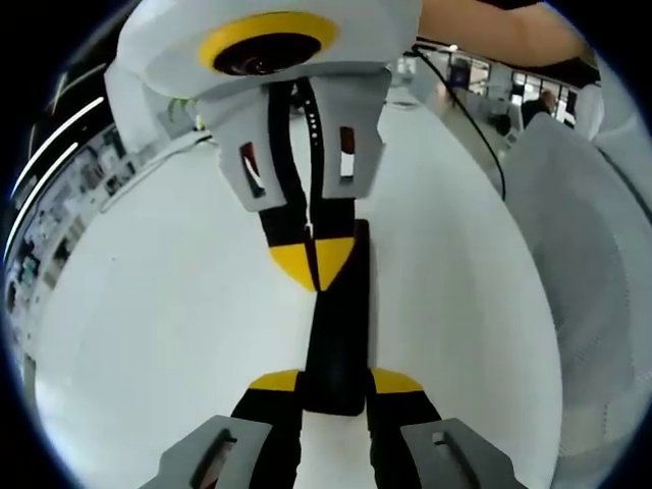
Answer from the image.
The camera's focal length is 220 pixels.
**How far away does pixel (403, 237) sit from the point where this was shot?**
20 cm

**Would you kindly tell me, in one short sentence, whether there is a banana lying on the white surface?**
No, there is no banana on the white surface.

**Which of the tabletop at (153, 306) and pixel (513, 351) is at the greater distance from the camera?**
The tabletop at (153, 306)

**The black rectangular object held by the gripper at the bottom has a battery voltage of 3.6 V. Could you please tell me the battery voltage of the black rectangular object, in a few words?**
It is 3.6 V.

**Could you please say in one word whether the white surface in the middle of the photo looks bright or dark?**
Bright

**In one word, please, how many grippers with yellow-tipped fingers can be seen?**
Two

